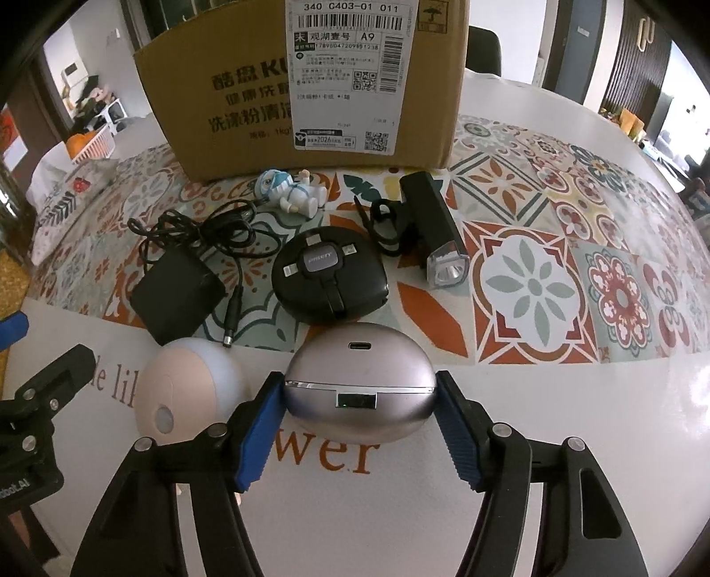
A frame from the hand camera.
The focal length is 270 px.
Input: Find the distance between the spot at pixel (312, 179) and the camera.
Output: About 19.7 cm
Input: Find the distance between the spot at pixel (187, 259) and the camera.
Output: About 13.5 cm
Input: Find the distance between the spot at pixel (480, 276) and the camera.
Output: About 14.9 cm
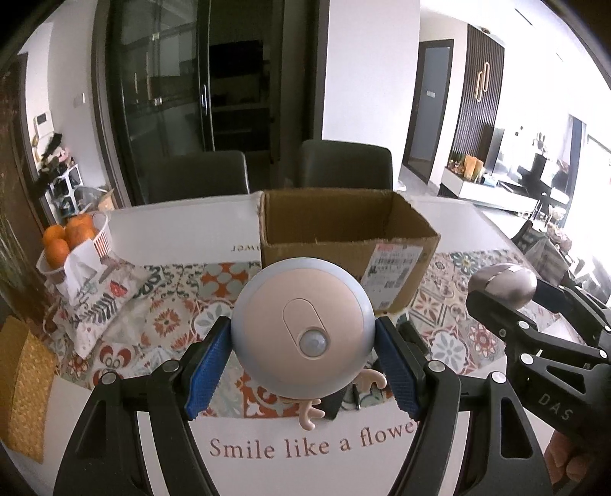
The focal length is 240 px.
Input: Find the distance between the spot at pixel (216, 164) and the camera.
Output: About 66.6 cm
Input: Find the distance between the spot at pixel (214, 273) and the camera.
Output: About 42.9 cm
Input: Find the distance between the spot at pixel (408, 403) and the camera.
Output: About 6.4 cm
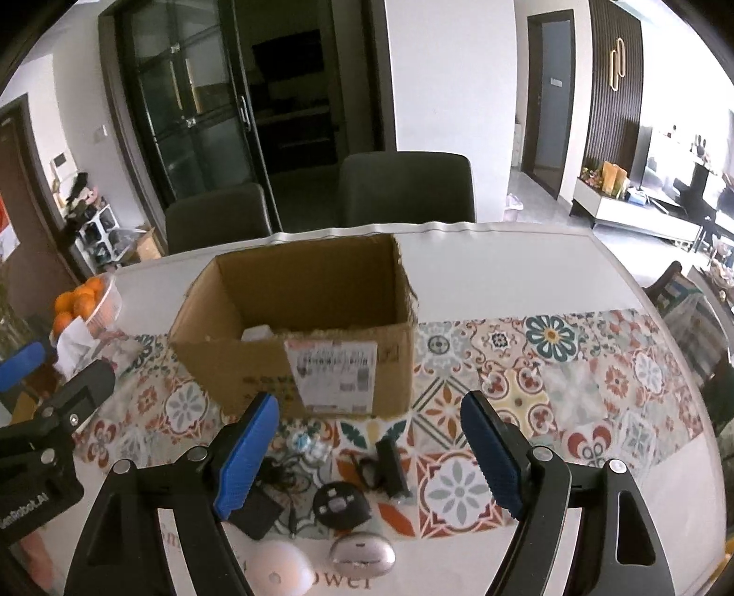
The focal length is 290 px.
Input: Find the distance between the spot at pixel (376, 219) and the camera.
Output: About 79.3 cm
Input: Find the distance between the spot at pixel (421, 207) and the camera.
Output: About 76.5 cm
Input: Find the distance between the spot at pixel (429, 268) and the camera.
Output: About 51.2 cm
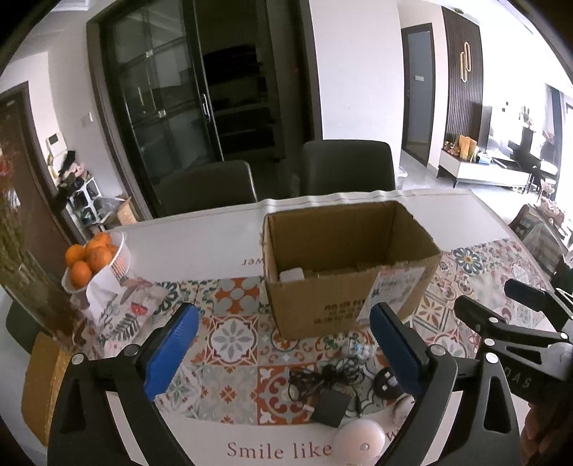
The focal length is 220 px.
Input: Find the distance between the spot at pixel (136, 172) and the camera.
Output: About 145.7 cm
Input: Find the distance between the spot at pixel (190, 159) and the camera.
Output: About 148.4 cm
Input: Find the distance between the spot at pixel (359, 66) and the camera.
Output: About 97.3 cm
